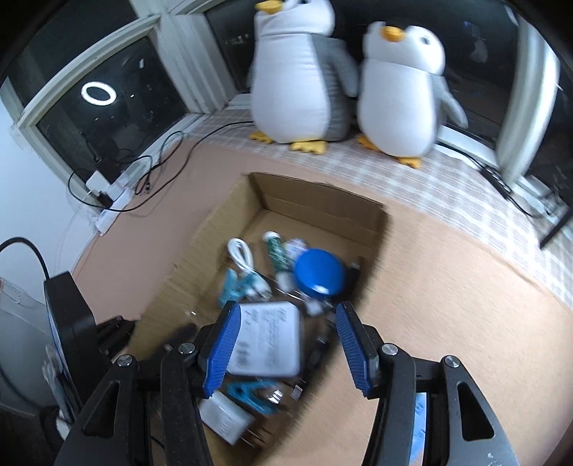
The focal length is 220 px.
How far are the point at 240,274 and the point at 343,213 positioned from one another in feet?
0.423

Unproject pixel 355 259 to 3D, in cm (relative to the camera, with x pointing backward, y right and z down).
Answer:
(-22.0, 6.9, 1.1)

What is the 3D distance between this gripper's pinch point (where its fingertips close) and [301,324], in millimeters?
63

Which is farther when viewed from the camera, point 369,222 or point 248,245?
point 248,245

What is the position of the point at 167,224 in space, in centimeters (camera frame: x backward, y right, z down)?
(-33.1, -20.2, -4.0)

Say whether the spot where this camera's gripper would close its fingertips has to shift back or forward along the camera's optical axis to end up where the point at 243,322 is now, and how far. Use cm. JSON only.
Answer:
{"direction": "forward", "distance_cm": 6.1}

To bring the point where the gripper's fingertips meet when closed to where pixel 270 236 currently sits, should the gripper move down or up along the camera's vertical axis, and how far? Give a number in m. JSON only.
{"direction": "up", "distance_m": 0.050}

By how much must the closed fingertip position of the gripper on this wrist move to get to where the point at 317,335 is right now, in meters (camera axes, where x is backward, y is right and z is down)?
(-0.065, 0.027, 0.044)

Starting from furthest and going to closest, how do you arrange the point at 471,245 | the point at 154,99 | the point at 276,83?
the point at 154,99
the point at 276,83
the point at 471,245

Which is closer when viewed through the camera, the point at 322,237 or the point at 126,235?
the point at 322,237

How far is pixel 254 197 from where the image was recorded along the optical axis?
265 mm

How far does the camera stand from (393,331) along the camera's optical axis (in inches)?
7.20

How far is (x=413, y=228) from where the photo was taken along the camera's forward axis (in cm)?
22.6

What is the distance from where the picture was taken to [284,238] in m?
0.254

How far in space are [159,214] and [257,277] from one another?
25.7 centimetres

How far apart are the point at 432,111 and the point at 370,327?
27.0 cm

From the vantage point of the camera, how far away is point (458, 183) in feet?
0.792

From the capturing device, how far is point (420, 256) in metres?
0.209

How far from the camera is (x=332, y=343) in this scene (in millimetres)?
176

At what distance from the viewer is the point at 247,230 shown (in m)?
0.271

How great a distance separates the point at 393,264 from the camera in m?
0.214

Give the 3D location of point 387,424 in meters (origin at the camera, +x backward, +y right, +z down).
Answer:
(-0.040, 0.027, 0.047)

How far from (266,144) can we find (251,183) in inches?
6.49

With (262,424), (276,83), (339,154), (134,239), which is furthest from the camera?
(134,239)

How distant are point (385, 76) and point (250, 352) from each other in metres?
0.337

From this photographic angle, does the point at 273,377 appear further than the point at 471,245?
No

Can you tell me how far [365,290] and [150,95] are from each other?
0.661m
